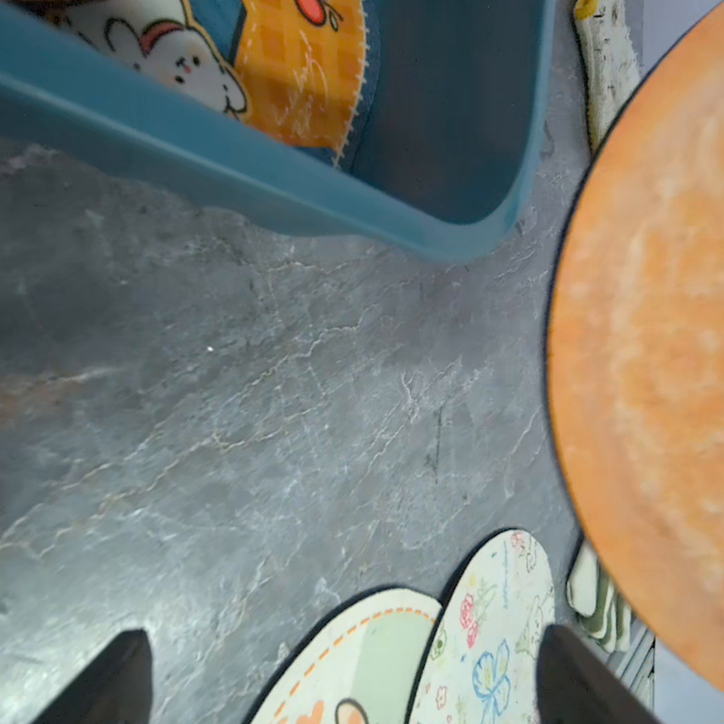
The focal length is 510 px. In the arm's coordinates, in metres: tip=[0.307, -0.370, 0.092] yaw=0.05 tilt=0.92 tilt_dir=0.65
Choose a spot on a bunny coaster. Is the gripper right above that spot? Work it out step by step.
Bunny coaster: at (473, 707)
Going straight down, the gripper lands at: (146, 561)
Offset right in the image ~ 0.181 m
Offset up in the image ~ -0.120 m
Image right, in the arm's axes = (cos(yaw), sin(yaw)) = (cos(0.05), sin(0.05)) = (0.999, 0.050)
Image up, in the arm's axes = (-sin(yaw), cos(yaw)) = (-0.050, 0.999)
Move = offset right * image right + offset up * image up = 0.181 * (0.999, 0.050) + (-0.120) * (-0.050, 0.999) = (0.187, -0.111) m
Goal = tip + move = (0.307, -0.370) + (0.187, -0.111) = (0.494, -0.481) m
Distance to move = sqrt(0.187**2 + (-0.111)**2) = 0.217 m
Lined up (within 0.02 m)? 0.217 >= 0.02, so no
